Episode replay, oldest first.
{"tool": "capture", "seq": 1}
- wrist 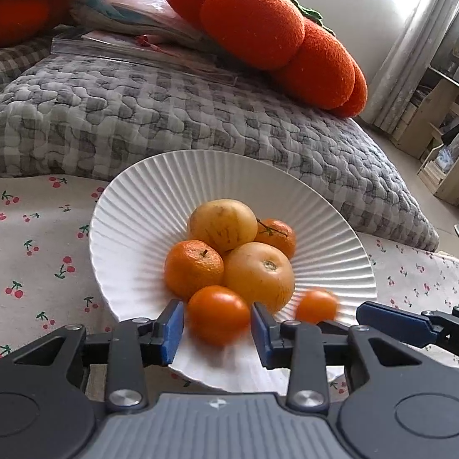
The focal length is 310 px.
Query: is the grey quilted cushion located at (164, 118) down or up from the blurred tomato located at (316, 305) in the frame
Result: Up.
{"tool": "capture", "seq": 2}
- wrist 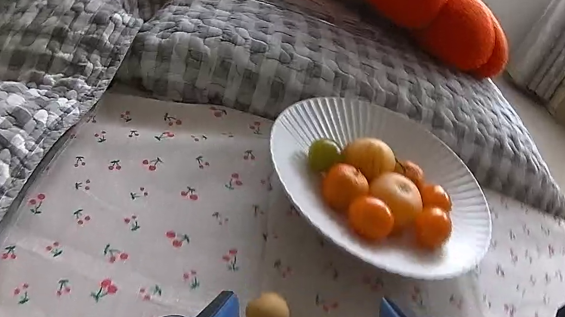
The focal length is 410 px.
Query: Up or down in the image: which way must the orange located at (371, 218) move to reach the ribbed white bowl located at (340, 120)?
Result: Up.
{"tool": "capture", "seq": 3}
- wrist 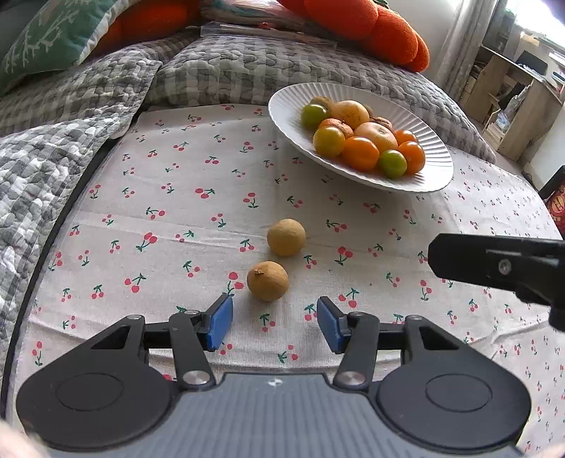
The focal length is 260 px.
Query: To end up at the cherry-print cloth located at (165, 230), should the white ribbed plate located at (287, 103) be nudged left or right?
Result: Left.
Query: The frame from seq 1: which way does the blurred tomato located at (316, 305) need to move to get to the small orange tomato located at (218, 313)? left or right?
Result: Left.
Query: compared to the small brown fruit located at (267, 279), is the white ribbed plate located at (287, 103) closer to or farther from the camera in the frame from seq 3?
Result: Farther.
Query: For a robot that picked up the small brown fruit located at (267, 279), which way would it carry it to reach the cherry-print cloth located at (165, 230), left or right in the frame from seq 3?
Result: Left.
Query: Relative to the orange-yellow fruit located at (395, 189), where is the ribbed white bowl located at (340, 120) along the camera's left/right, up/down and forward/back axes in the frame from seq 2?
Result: Left: 3.9 centimeters, up: 7.0 centimeters, forward: 6.8 centimeters.
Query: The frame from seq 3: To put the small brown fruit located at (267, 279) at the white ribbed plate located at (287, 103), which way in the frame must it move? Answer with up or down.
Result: Up.
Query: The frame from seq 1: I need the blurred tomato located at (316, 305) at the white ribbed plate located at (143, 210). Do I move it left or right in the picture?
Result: Left.
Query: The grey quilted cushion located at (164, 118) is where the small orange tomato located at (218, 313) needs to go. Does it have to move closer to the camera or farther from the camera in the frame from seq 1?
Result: Farther.
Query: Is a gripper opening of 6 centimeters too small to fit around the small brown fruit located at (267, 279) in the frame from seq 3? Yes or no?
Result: No.
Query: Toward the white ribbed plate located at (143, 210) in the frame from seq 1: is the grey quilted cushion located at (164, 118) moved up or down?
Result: Down.
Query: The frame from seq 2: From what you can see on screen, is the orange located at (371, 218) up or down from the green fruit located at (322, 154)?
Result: Down.
